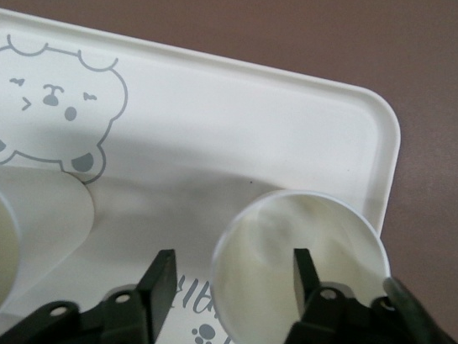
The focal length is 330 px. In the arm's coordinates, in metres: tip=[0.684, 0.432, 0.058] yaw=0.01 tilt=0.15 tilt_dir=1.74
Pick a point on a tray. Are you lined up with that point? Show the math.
Tray: at (237, 118)
Where the gripper would land: (237, 245)
Offset right in the image: about -0.001 m
Offset up in the image: about 0.080 m
Image right, in the arm's axes = (cos(yaw), sin(yaw)) = (cos(0.01), sin(0.01)) = (1.000, 0.010)
Image up, in the arm's axes = (-sin(yaw), cos(yaw)) = (-0.010, 1.000)
Move = offset right * image right + offset up * image up = -0.001 * (1.000, 0.010) + 0.080 * (-0.010, 1.000) = (-0.002, 0.080) m
Goal = tip + move = (0.684, 0.432) + (-0.002, 0.080) = (0.682, 0.512) m
Distance to move = sqrt((-0.002)^2 + 0.080^2) = 0.080 m
Lined up (within 0.02 m)? 0.080 >= 0.02, so no
